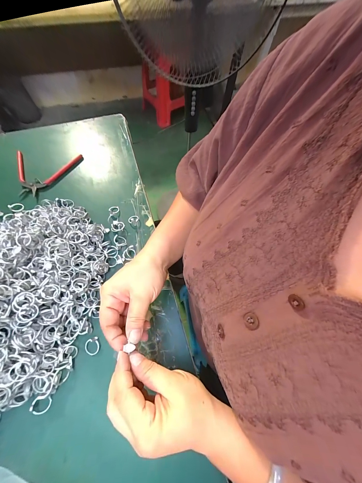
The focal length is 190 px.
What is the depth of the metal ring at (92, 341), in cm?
26.6
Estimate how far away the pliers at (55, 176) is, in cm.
41.0
